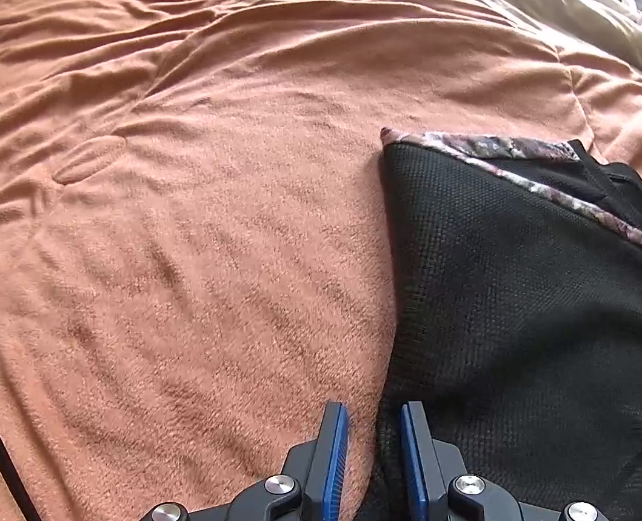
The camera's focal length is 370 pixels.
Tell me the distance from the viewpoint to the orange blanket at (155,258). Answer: Approx. 14.2cm.
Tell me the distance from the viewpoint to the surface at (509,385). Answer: Approx. 10.8cm.
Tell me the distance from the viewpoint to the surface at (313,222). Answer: Approx. 16.0cm.
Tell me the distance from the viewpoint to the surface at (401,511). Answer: Approx. 8.3cm.
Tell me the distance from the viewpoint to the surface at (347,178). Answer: Approx. 18.1cm.
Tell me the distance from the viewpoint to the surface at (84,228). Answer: Approx. 15.2cm.
